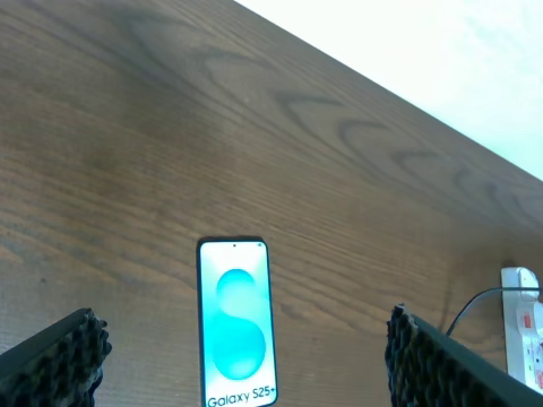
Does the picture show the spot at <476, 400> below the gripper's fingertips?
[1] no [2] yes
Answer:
2
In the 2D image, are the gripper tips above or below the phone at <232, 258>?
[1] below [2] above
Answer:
1
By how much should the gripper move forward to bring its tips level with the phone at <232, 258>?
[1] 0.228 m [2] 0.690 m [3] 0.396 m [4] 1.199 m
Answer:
1
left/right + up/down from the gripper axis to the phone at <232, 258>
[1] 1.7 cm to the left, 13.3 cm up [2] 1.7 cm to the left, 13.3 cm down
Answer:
2
